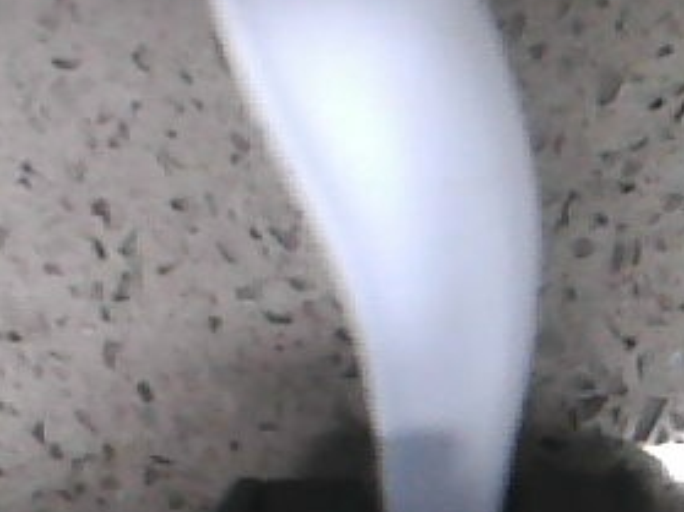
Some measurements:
Give me the range from the camera to pixel 55,373. No need to be exact. Answer in a sentence.
The depth of pixel 55,373 is 137 mm.
How far away does pixel 268,30 sit from the point where this was shot? No need to be exact. Answer in a sentence.
Along the camera's viewing axis, pixel 268,30 is 113 mm out.
Can you tell if pixel 619,126 is more than 200 mm away from the camera?
nope
Less than 60 mm from the camera: is that where pixel 486,405 is?
nope
Can you tell how far pixel 481,270 is from the camera? No need to be exact. Answer in a sentence.
The scene depth at pixel 481,270 is 110 mm.
how far away is pixel 224,297 from the camera in this shot
No need to be exact. Answer in a sentence.
Pixel 224,297 is at a depth of 133 mm.
Give the 3D distance separating pixel 224,297 and pixel 619,126. No need to be exact. Answer in a sentence.
Between pixel 224,297 and pixel 619,126, the distance is 47 mm.
